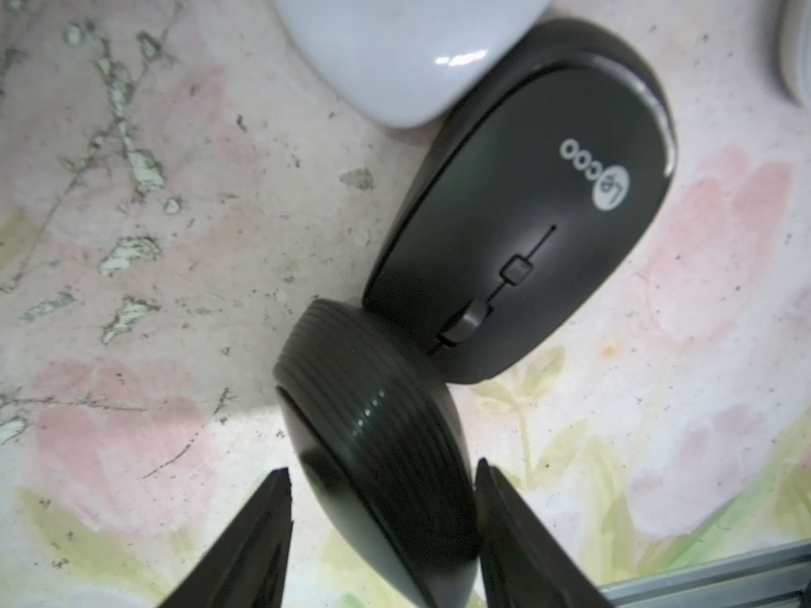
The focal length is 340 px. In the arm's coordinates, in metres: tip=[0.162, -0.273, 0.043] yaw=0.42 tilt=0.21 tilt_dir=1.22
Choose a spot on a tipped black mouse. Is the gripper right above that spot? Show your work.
Tipped black mouse: pixel (378, 453)
Going straight down, the gripper lands at: (370, 411)
Gap right in the image ~ -0.004 m
Gap up in the image ~ 0.026 m (measured in the arm's xy plane; from this camera angle, the point appears below the landing spot)
Image right, in the arm's axes = (cos(yaw), sin(yaw)) = (cos(0.42), sin(0.42)) = (0.913, 0.408)
Image up, in the arm's axes = (-sin(yaw), cos(yaw)) = (-0.408, 0.913)
Move = gap right * image right + gap up * image up = -0.004 * (0.913, 0.408) + 0.026 * (-0.408, 0.913) = (-0.014, 0.022) m
New position = tip + move = (0.162, -0.273) + (-0.014, 0.022) = (0.148, -0.251) m
Length of the move = sqrt((-0.014)**2 + 0.022**2) = 0.026 m
Lined up (within 0.02 m)? 0.026 >= 0.02, so no
